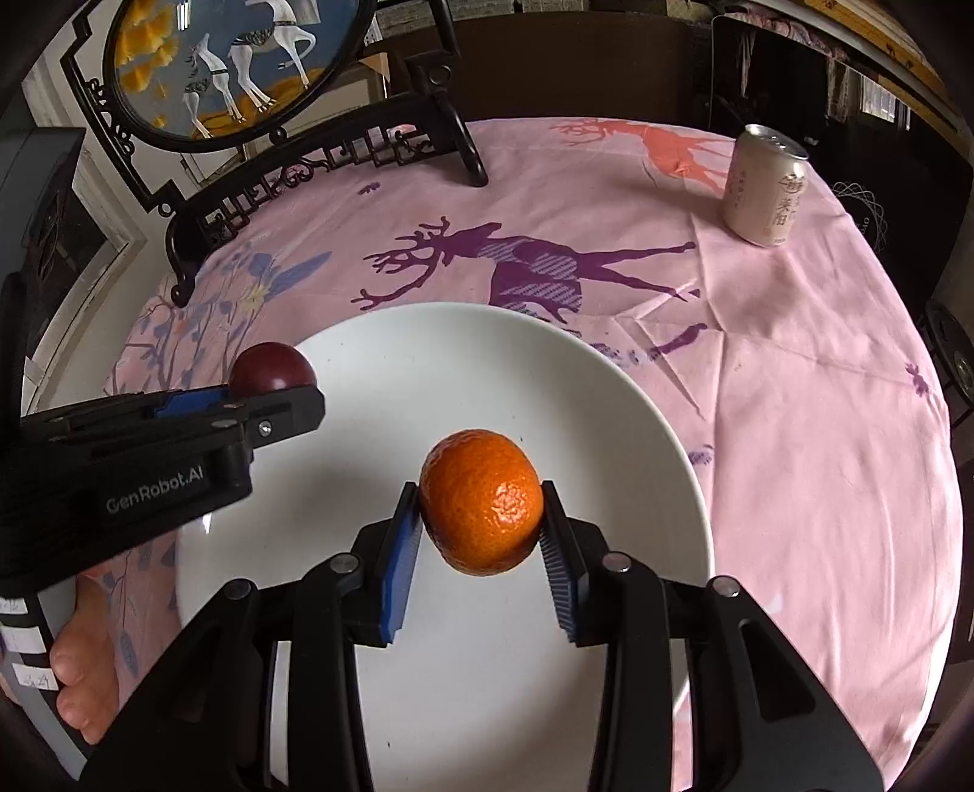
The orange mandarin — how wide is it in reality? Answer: 3.6 centimetres
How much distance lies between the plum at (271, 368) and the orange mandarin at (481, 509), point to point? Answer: 9.8 centimetres
